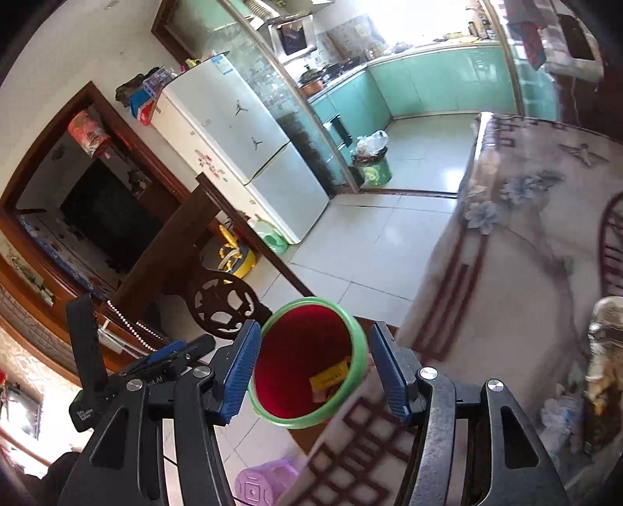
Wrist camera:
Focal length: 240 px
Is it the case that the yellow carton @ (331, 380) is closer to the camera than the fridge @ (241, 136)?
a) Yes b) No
a) Yes
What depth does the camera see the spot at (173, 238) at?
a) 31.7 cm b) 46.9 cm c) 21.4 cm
b) 46.9 cm
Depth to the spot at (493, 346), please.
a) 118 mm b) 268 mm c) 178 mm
c) 178 mm
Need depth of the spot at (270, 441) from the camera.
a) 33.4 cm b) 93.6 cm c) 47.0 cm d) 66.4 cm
b) 93.6 cm
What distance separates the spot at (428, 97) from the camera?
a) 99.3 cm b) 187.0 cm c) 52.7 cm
b) 187.0 cm
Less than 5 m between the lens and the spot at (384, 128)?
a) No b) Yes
b) Yes
